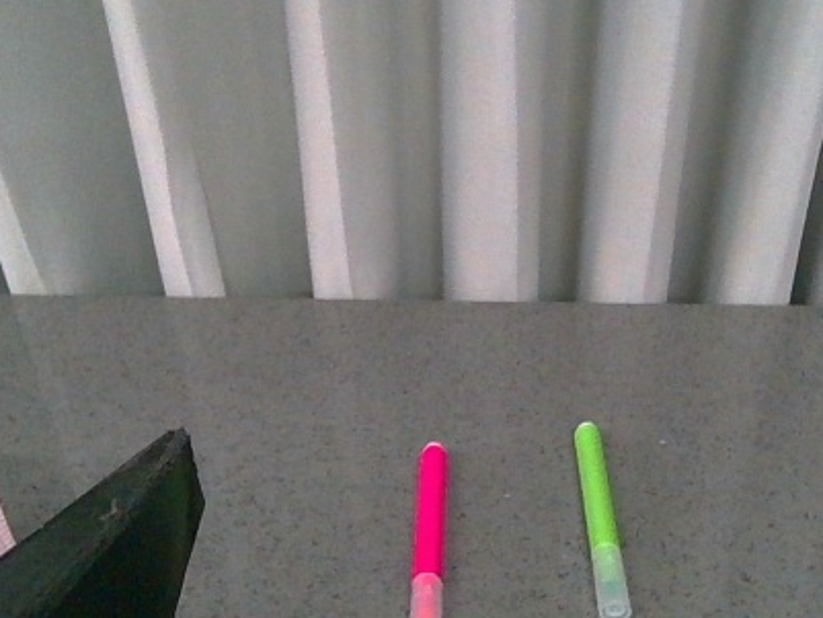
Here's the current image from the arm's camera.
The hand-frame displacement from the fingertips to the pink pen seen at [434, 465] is 2.1 cm left, 26.2 cm down and 27.8 cm forward.
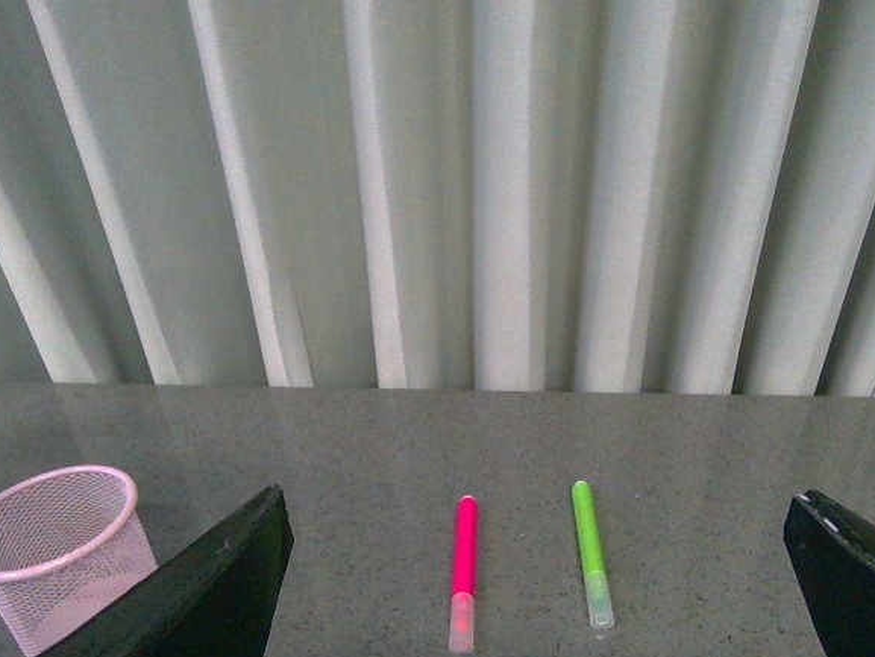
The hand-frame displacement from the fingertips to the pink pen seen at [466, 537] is 1.8 cm left, 26.0 cm down and 24.9 cm forward.
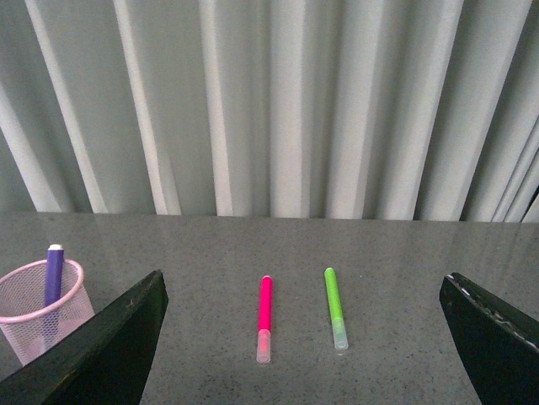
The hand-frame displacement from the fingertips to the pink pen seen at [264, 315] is 1.5 cm left, 26.0 cm down and 22.0 cm forward.
